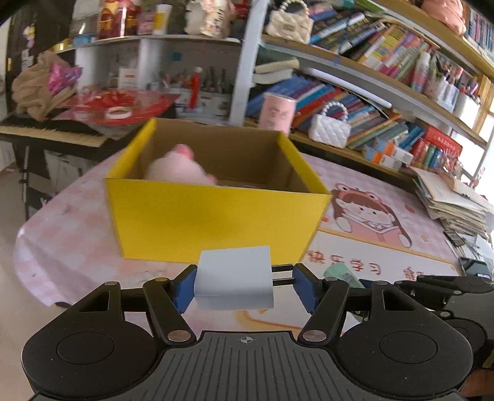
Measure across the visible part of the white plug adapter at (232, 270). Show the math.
Actual span: about 4.0 cm
Opposite edges: (231, 248), (234, 310)
Span in pixels = sqrt((234 - 231)^2 + (310 - 248)^2) = 62 px
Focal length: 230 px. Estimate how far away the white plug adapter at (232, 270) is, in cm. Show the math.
Distance = focal length * actual span / span in pixels = 230 * 4.0 / 62 = 14.8 cm
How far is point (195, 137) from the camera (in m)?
0.386
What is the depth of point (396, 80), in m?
0.502
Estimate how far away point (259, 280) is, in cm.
13.0
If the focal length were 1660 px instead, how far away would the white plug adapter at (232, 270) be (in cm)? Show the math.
Distance = focal length * actual span / span in pixels = 1660 * 4.0 / 62 = 107.1 cm
